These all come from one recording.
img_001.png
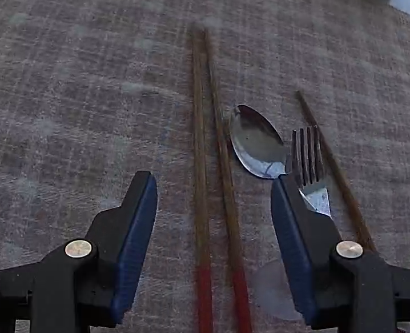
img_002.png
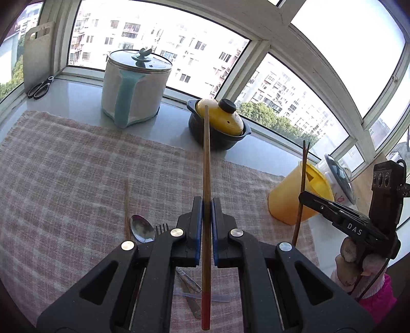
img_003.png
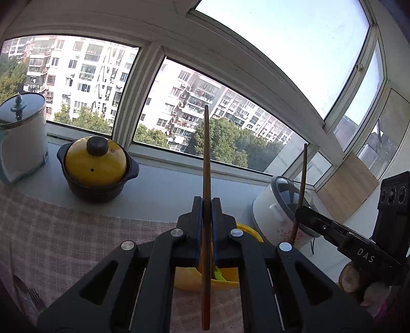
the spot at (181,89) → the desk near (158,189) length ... 285 millimetres
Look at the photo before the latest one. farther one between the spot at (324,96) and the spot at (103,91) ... the spot at (324,96)
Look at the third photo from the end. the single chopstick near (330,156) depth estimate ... 239 millimetres
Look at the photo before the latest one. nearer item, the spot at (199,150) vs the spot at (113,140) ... the spot at (113,140)
